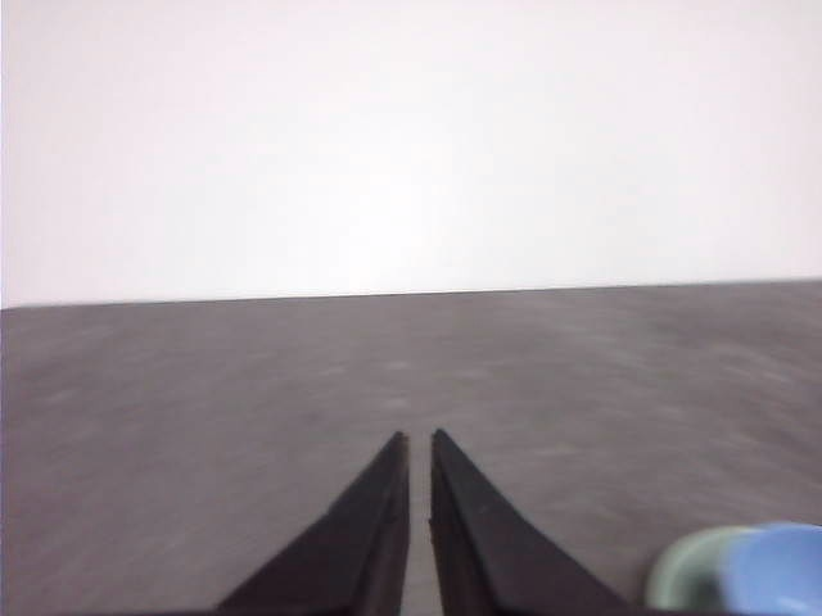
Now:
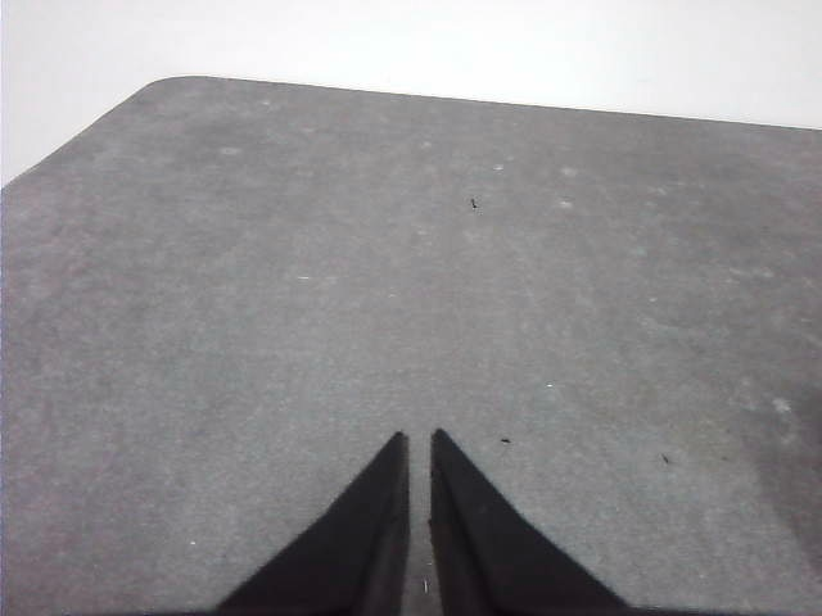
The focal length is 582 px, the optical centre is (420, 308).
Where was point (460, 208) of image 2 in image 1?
[300, 427]
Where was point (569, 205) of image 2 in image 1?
[400, 406]
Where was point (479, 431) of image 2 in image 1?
out of view
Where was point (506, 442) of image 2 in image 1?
out of view
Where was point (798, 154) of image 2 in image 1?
[584, 319]
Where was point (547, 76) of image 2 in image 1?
[372, 273]
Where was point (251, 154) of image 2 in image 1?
[83, 398]
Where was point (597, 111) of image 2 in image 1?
[420, 296]
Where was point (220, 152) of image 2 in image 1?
[49, 400]
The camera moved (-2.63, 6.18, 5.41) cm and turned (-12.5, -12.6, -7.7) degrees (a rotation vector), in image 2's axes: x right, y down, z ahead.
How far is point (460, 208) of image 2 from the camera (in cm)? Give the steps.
Same point in image 1: (300, 427)
Lens distortion: small
Corrected for the turn = (300, 427) rotated by (12.5, 12.6, 7.7) degrees = (425, 289)
Shift in y = 289 - 208 = 81 px
Pixels from centre = 289 - 308 = -19 px
Depth = (focal length * move down - pixels from centre * move ahead) / shift = (582 * 6.18 - (-19) * 5.41) / 81 = (3596.76 - (-102.79)) / 81 = 3699.55 / 81 = 45.7 cm
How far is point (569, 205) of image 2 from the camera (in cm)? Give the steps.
Same point in image 1: (400, 406)
Lens distortion: small
Corrected for the turn = (400, 406) rotated by (12.5, 12.6, 7.7) degrees = (524, 284)
Shift in y = 284 - 205 = 79 px
Pixels from centre = 284 - 308 = -24 px
Depth = (focal length * move down - pixels from centre * move ahead) / shift = (582 * 6.18 - (-24) * 5.41) / 79 = (3596.76 - (-129.84)) / 79 = 3726.6 / 79 = 47.2 cm
